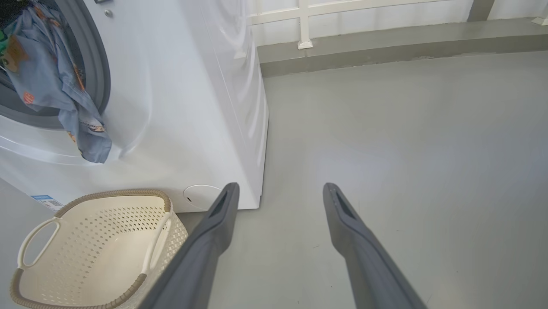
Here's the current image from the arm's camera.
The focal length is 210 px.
<question>what depth is the point at column 220, row 91 at
Use a full sentence.</question>
<answer>The point at column 220, row 91 is at a depth of 29.4 centimeters.</answer>
<question>The clothes @ column 58, row 94 — depth? Tell me briefly.</question>
<answer>The clothes @ column 58, row 94 sit 28.0 centimeters from the camera.</answer>
<question>Along the viewing direction, how far away is the blue label sticker @ column 46, row 200? Use a full sentence.</question>
<answer>The depth at the blue label sticker @ column 46, row 200 is 48.2 centimeters.</answer>
<question>Looking at this photo, what's the depth of the low grey ledge @ column 387, row 42? Use a full sentence.</question>
<answer>Measured from the camera, the low grey ledge @ column 387, row 42 is 86.7 centimeters away.</answer>
<question>what is distance of the point at column 58, row 57 to the camera
Use a full sentence.</question>
<answer>The range from the camera to the point at column 58, row 57 is 25.9 centimeters.</answer>
<question>Distance from camera to the point at column 229, row 82: does it exceed 70 centimeters? Reply YES or NO.</question>
<answer>NO</answer>
